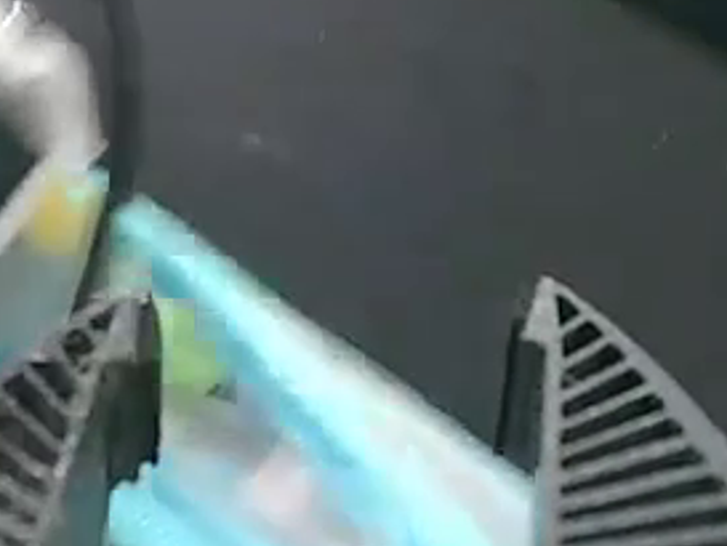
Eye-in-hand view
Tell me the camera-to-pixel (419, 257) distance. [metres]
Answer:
0.415 m
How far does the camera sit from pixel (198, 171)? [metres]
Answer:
0.436 m
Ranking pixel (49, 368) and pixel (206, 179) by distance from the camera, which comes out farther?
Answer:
pixel (206, 179)
